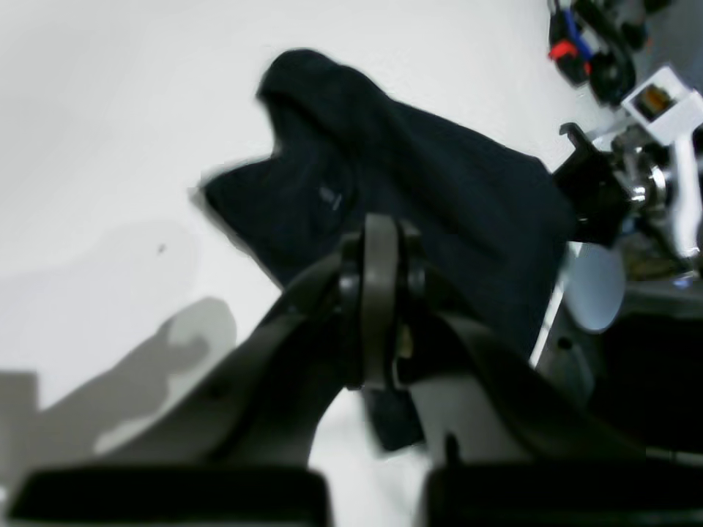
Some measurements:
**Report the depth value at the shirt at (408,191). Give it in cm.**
29.3 cm.

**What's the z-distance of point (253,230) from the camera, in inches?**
8.6 in.

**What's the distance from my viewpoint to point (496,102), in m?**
0.418 m.

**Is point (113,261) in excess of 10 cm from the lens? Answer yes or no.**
Yes.

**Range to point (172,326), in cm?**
18.8 cm.

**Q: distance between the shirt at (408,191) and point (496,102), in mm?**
206 mm.

